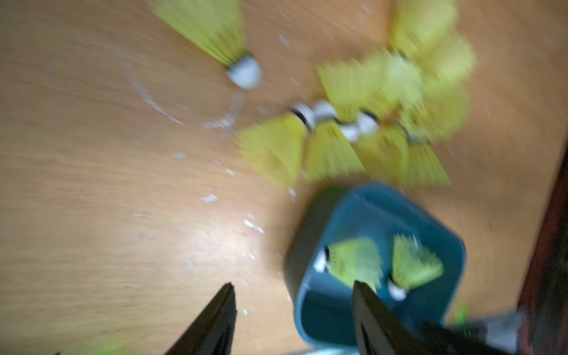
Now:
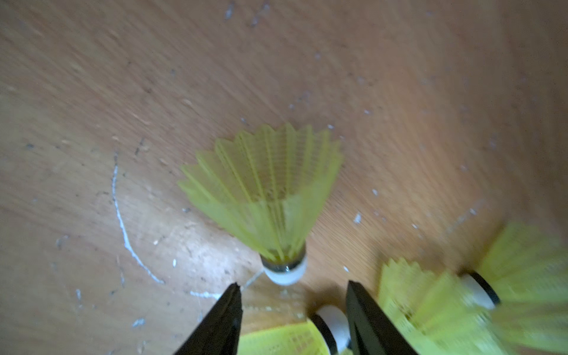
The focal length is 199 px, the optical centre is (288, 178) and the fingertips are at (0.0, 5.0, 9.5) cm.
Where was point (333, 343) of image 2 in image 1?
[305, 120]
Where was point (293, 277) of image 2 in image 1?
[249, 76]
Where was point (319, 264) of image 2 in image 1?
[275, 83]
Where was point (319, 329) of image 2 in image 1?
[295, 113]
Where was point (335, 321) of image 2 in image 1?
[303, 108]
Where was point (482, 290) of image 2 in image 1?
[398, 54]
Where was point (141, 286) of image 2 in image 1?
[170, 128]
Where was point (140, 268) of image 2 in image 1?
[164, 116]
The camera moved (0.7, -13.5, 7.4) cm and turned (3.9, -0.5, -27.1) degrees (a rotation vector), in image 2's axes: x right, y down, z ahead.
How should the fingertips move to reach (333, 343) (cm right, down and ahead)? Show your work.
Match in image 1: (305, 120)
Lens distortion: small
Without the rotation = (305, 120) rotated by (-3.9, 0.5, 27.1) degrees = (328, 148)
Shift in y = 148 − 343 = -195 px
Pixels from centre = 148 − 178 = -30 px
Depth = (focal length × move down − pixels from centre × move ahead) ÷ shift = (199 × (-13.5) − (-30) × 7.4) ÷ (-195) = (-2686.5 − (-222)) ÷ (-195) = -2464.5 ÷ (-195) = 12.6 cm
Right of the camera ≈ 2.9 cm
Down from the camera ≈ 9.8 cm
Offset = (right, down, depth) − fingertips = (2.9, 9.8, 12.6) − (0.0, 5.0, 9.5) = (2.9, 4.8, 3.1) cm
Between the fingers? no
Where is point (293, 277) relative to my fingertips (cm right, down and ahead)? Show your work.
Match in image 1: (249, 76)
Lens distortion: small
Without the rotation = (249, 76) rotated by (-3.9, 0.5, 27.1) degrees = (298, 86)
Shift in y = 86 − 277 = -191 px
Pixels from centre = 86 − 178 = -92 px
Depth = (focal length × move down − pixels from centre × move ahead) ÷ shift = (199 × (-13.5) − (-92) × 7.4) ÷ (-191) = (-2686.5 − (-680.8)) ÷ (-191) = -2005.7 ÷ (-191) = 10.5 cm
Right of the camera ≈ 0.3 cm
Down from the camera ≈ 4.9 cm
Offset = (right, down, depth) − fingertips = (0.3, 4.9, 10.5) − (0.0, 5.0, 9.5) = (0.3, -0.1, 1.0) cm
Between the fingers? maybe
